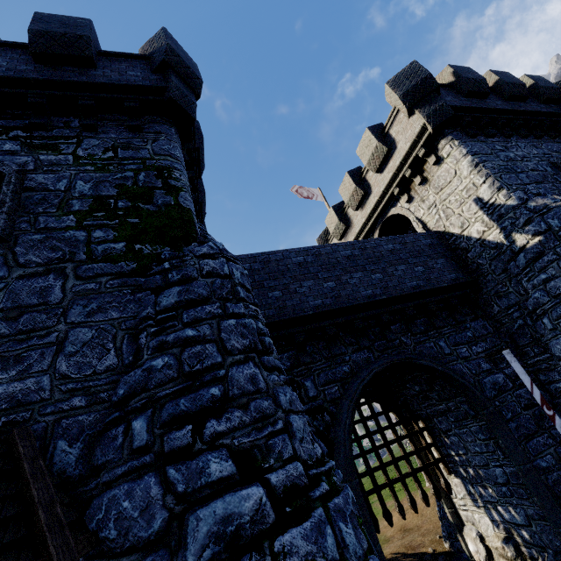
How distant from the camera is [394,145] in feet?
42.0

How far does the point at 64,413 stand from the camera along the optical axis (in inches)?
144

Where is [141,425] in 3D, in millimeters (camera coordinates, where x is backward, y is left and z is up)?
(-3438, 1703, -1778)

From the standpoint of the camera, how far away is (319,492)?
3.42m

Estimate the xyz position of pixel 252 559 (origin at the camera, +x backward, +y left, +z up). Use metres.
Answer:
(-2.72, 0.27, -2.71)

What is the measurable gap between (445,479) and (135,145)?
1408cm

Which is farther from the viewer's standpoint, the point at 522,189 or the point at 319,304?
the point at 522,189

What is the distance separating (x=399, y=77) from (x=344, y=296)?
9894mm

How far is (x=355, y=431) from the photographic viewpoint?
395 inches

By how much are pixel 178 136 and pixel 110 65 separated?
2.60 meters

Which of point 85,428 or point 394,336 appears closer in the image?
point 85,428

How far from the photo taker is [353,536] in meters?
3.29

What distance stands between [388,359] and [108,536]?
7.41 m

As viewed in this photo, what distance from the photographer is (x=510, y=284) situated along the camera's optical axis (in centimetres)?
956

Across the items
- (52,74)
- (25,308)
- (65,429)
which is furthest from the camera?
(52,74)

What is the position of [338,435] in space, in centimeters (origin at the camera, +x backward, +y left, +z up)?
(-702, -146, -387)

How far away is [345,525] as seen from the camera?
3.32 m

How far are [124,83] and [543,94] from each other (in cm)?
1792

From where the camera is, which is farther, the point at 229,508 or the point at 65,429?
the point at 65,429

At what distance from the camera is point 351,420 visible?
7258 millimetres

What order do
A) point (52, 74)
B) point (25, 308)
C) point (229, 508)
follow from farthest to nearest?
point (52, 74) > point (25, 308) > point (229, 508)

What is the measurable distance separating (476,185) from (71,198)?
12257 millimetres

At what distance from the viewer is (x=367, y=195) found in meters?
15.1
